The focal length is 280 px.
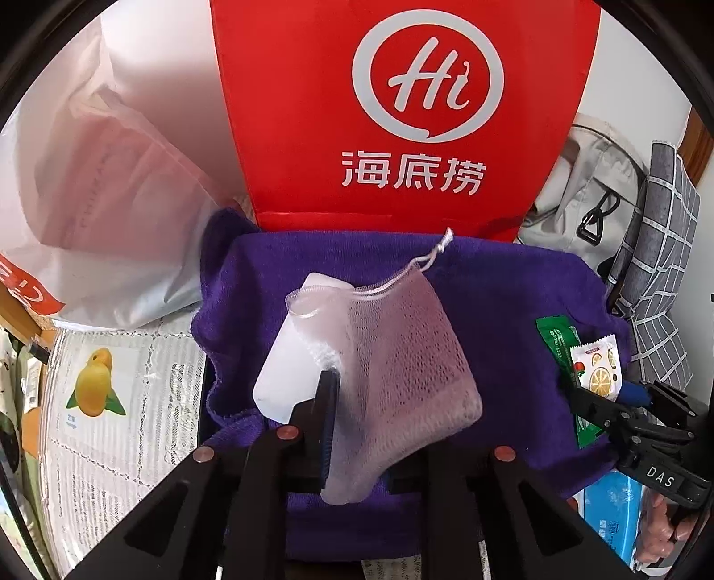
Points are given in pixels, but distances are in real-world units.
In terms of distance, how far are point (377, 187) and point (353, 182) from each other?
0.016 meters

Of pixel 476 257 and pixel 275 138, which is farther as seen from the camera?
pixel 476 257

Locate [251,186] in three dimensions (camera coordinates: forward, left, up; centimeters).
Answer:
(16.5, 6.9, 8.4)

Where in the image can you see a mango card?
(96,384)

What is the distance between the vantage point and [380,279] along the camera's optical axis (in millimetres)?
211

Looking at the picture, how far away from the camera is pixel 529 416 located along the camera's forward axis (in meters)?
0.164

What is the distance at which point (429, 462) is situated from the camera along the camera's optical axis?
64mm

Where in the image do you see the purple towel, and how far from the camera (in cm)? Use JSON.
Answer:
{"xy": [500, 304], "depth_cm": 21.2}

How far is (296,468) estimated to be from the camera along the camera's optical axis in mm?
66

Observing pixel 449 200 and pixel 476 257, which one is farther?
pixel 476 257

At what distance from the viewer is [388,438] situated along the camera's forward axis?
7.6cm

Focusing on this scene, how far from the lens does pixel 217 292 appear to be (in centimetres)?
16.8

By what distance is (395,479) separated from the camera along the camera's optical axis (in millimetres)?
66

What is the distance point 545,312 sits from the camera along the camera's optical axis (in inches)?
8.27

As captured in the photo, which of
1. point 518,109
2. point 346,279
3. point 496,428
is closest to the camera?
point 518,109

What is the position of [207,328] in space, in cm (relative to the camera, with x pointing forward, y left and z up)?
(15.1, 8.9, -1.1)

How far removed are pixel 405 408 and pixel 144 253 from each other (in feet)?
0.556

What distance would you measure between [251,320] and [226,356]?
1.53 inches

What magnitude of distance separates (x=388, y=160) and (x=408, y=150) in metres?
0.014

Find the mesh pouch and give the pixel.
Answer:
(397, 357)
